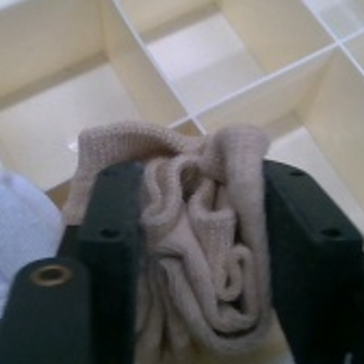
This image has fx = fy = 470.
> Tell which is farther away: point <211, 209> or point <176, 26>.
point <176, 26>
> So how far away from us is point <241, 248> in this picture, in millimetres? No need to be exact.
89
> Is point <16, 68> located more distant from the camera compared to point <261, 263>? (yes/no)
yes
